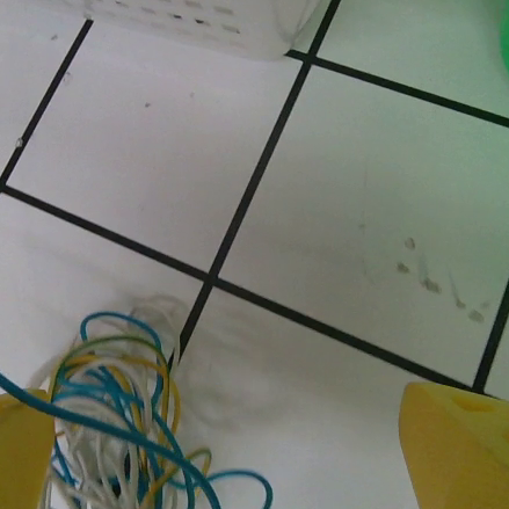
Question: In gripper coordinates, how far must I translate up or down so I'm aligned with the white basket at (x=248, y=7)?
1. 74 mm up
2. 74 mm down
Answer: 1

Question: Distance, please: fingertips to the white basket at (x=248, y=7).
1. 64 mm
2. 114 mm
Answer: 2

